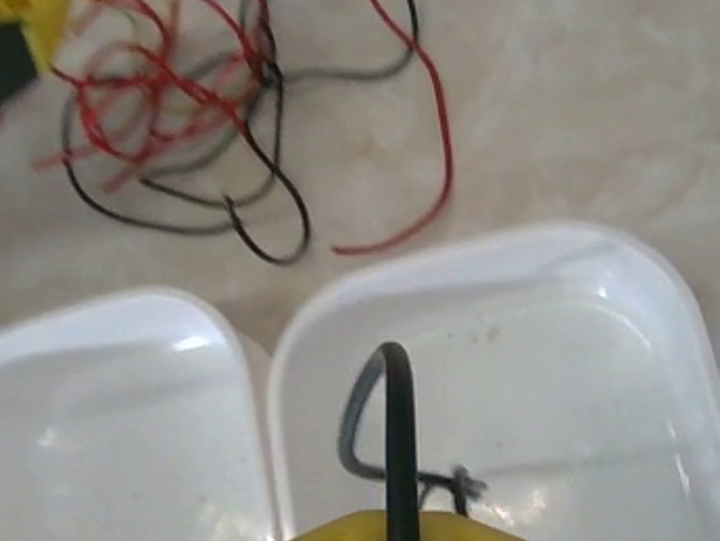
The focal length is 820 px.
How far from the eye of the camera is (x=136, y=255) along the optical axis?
0.43 m

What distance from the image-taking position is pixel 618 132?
365 millimetres

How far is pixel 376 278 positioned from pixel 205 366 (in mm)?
119

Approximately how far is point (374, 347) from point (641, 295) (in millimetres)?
122

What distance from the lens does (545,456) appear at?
340 mm

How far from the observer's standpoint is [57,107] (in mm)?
473

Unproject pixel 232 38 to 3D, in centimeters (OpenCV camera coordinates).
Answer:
(-6.9, -12.6, 44.3)

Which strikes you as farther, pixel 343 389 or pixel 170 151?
pixel 170 151

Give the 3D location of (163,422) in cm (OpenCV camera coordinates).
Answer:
(-9.4, 7.3, 40.2)

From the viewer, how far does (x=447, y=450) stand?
352 millimetres

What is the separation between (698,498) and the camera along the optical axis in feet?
1.03

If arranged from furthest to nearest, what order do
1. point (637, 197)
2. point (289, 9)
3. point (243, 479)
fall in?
point (289, 9) → point (243, 479) → point (637, 197)

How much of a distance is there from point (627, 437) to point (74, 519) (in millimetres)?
264

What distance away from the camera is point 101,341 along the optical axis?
15.43 inches

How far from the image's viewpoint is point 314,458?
13.07 inches

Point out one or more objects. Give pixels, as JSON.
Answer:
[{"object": "single black cable", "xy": [393, 435]}]

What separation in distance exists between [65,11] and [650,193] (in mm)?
270
